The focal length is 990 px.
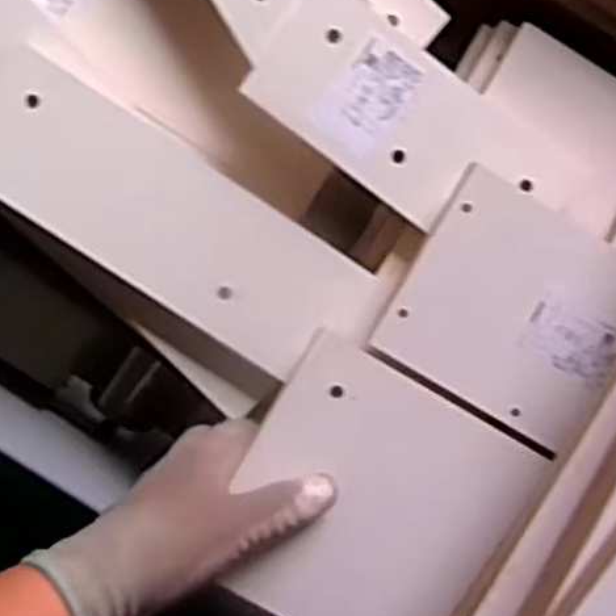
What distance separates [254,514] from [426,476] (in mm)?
96

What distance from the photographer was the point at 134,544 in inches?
18.41

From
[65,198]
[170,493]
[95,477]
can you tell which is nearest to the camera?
[170,493]

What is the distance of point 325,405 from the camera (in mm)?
523

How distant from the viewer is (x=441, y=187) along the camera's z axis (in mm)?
551

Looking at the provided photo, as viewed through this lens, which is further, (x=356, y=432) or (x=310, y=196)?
(x=310, y=196)

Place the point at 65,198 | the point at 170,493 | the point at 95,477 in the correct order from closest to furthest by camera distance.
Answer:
the point at 170,493 < the point at 65,198 < the point at 95,477

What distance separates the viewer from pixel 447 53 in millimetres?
581

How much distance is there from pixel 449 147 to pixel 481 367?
0.124 metres

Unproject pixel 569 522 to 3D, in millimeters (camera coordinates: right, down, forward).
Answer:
(122, 100, 456)

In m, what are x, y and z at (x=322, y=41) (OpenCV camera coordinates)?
(0.008, -0.145, 0.541)

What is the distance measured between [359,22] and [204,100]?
0.359 ft

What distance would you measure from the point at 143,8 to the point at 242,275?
0.172 metres

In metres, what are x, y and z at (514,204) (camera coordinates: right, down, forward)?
(0.109, -0.054, 0.519)

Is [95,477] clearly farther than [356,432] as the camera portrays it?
Yes

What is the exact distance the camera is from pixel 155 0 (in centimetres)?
59.0

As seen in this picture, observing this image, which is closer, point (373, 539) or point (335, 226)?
point (373, 539)

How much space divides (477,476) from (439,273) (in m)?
0.109

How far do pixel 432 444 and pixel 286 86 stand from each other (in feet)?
0.685

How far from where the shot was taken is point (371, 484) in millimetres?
526

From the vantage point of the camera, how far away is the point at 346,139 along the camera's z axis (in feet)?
1.783

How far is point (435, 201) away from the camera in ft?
1.803

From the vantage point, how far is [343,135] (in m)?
0.543
